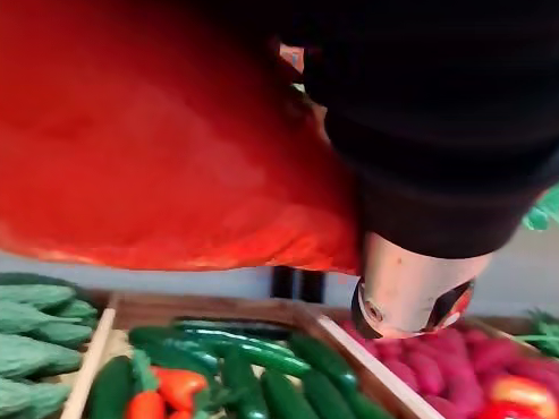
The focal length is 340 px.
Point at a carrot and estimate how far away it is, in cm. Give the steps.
Position in the image: (180, 384)
Edge pixels: (176, 409), (180, 369)
Span in pixels = √((180 - 176)² + (409 - 369)²) = 40 px
Physical span ≈ 4.4 cm
Distance from the camera = focal length × physical span / span in pixels = 340 × 4.4 / 40 = 37.4 cm
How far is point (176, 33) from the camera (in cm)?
6.9
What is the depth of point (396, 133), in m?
0.07
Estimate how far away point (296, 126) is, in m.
0.09
